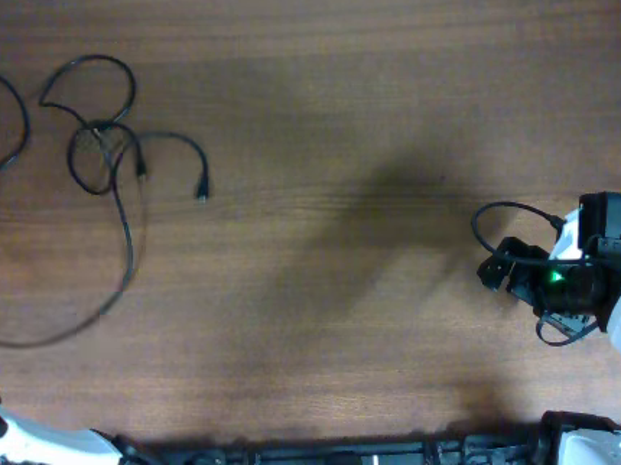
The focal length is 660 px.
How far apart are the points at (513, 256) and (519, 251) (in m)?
0.01
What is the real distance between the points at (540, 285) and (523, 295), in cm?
2.2
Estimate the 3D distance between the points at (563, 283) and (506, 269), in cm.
7.4
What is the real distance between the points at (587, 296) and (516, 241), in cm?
17.7
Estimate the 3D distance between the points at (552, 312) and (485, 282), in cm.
8.1
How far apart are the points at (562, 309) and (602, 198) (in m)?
0.13
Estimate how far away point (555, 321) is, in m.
0.77
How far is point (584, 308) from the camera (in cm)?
68.7
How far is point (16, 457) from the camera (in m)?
0.54
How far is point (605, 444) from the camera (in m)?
0.65
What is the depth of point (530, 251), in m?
0.76
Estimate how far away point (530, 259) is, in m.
0.76
